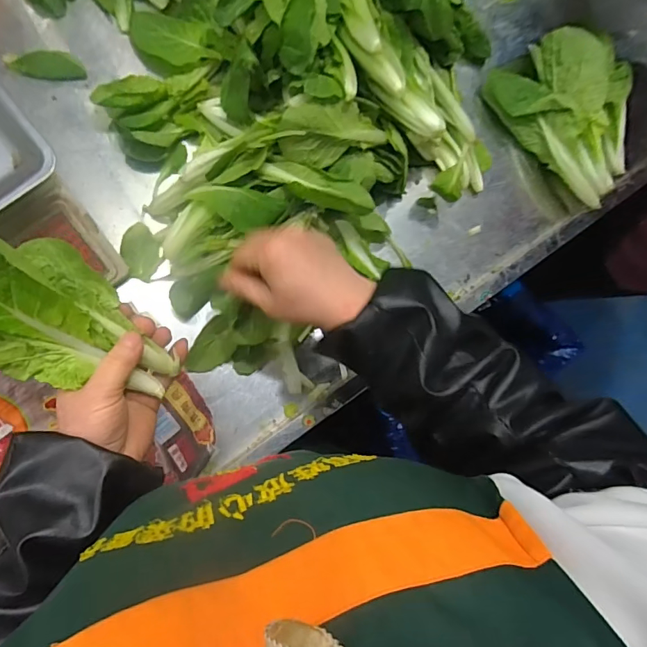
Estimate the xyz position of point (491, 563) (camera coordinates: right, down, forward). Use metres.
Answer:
(0.071, 0.103, 0.190)

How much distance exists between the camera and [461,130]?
559 mm

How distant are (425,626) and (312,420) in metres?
0.30

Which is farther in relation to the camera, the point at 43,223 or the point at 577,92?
the point at 577,92

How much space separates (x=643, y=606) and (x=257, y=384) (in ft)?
1.20

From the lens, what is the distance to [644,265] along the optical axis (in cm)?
76.2

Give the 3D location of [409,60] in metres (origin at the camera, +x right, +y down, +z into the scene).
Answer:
(0.082, -0.259, 0.510)

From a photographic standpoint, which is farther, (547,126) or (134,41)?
(547,126)

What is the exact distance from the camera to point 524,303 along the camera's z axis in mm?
805

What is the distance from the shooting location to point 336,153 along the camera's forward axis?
49.1 cm

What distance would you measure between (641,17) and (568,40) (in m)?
0.17

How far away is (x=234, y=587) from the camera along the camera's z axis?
193 mm

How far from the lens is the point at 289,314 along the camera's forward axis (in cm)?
36.8

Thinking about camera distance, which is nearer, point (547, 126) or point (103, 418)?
point (103, 418)

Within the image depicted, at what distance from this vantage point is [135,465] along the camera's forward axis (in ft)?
0.98

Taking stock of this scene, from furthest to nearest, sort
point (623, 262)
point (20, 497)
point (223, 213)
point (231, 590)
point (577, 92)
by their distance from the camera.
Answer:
point (623, 262), point (577, 92), point (223, 213), point (20, 497), point (231, 590)

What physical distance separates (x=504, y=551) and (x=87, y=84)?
559 mm

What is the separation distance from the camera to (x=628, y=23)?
671 mm

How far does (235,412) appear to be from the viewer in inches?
18.48

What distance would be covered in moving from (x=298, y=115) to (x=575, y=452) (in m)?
0.35

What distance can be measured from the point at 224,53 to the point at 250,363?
32.5 cm

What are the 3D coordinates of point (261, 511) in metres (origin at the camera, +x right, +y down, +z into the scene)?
(-0.034, 0.102, 0.231)

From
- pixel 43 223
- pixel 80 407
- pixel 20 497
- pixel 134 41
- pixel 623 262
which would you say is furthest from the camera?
pixel 623 262
